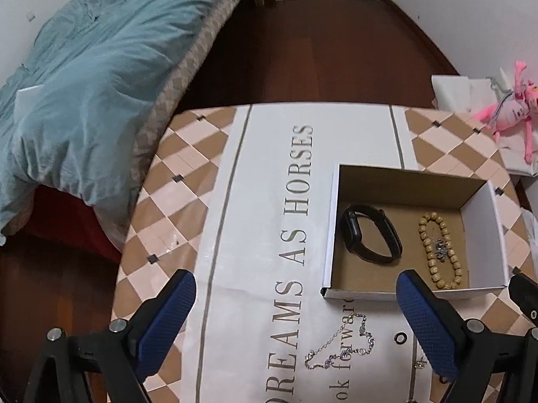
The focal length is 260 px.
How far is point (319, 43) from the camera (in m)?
1.308
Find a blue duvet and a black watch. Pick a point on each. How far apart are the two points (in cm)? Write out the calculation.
Blue duvet: at (104, 55), depth ≈ 31.0 cm
Black watch: at (351, 234), depth ≈ 25.4 cm
Offset in the image plane ≈ 48.5 cm
Depth offset = 31.0 - 25.4 = 5.6 cm
Total distance = √(offset in the image plane² + depth offset²) = √(48.5² + 5.6²) = 48.8 cm
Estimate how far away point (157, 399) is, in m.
0.197
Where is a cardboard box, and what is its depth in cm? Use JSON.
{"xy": [405, 194], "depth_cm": 27.4}
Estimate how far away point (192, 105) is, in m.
1.105
